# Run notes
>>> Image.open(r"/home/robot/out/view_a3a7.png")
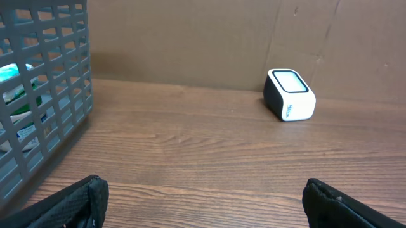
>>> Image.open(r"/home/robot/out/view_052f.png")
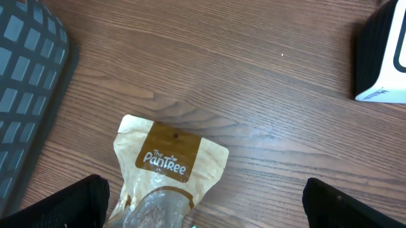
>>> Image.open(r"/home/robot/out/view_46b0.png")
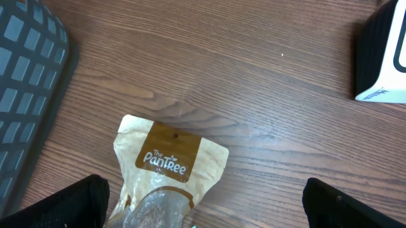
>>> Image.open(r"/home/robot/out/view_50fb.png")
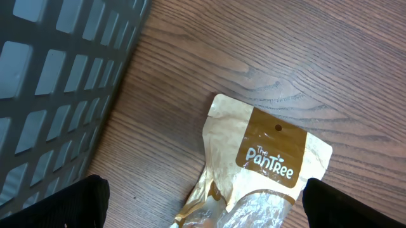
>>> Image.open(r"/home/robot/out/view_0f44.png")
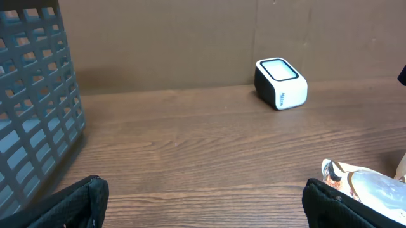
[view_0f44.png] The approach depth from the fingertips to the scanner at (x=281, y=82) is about thirty-eight centimetres.
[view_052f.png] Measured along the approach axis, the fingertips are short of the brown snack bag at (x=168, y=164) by thirteen centimetres.
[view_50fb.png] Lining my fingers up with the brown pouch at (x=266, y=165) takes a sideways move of six centimetres to the right.
